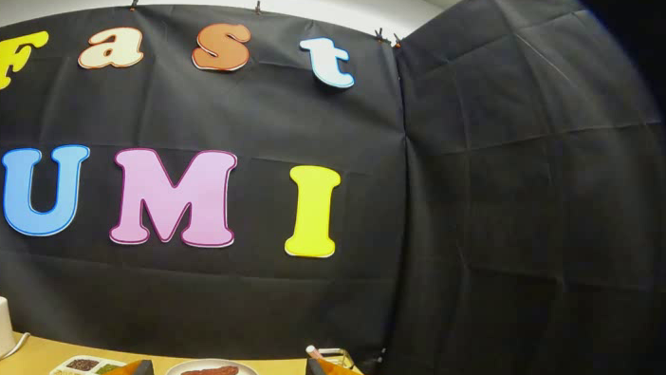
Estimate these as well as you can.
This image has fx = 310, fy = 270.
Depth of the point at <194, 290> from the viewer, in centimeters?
71.8 cm

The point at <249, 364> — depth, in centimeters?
62.4 cm

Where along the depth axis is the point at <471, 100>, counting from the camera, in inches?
35.1 in

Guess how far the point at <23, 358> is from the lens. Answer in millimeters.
320 mm

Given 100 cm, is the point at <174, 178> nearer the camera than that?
yes

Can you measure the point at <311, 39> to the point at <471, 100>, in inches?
24.6 in

